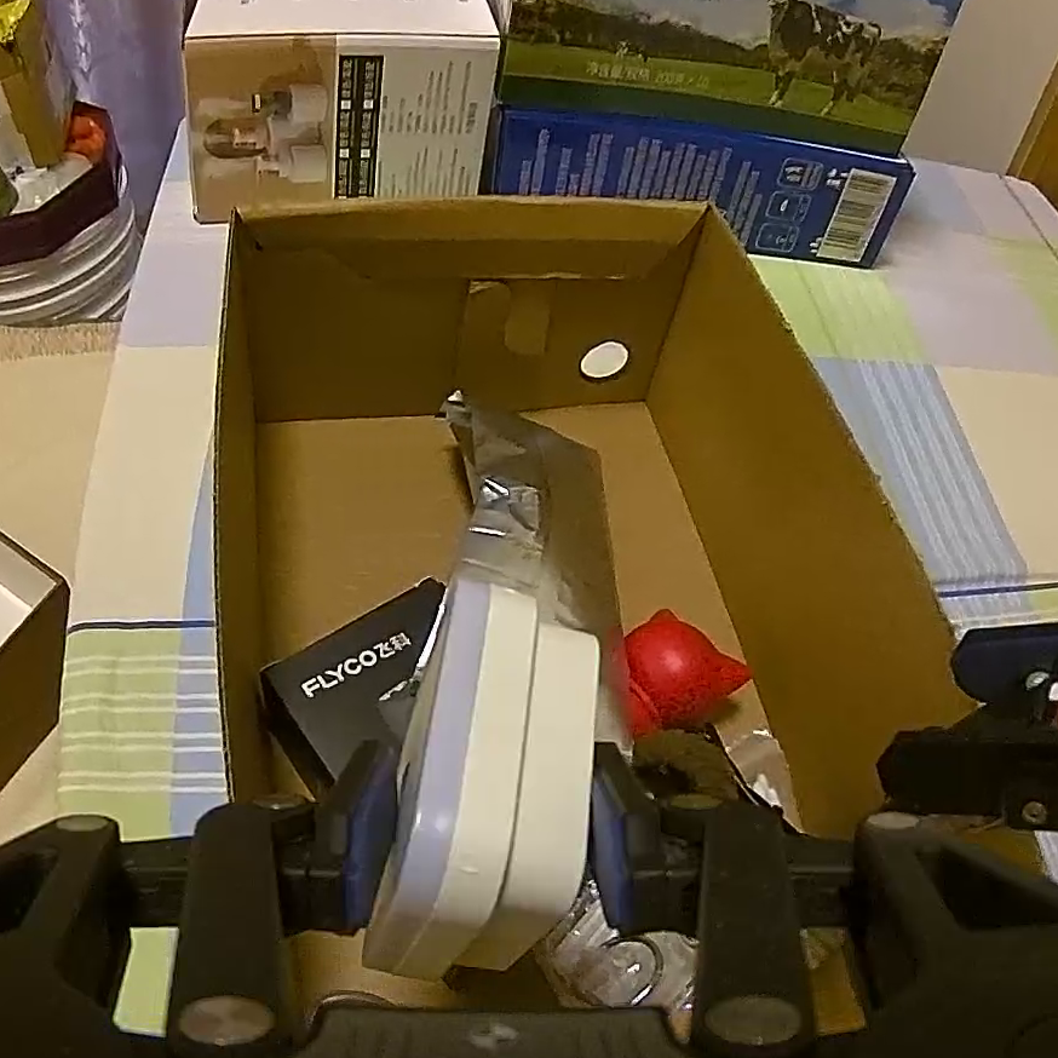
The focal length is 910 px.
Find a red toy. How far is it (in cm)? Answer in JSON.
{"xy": [682, 674], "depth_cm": 33.4}
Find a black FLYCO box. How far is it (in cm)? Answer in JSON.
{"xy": [318, 696], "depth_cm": 30.3}
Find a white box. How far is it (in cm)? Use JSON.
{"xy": [332, 79], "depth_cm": 45.6}
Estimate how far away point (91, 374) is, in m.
0.803
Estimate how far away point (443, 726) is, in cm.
12.8
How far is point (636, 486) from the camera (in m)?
0.440
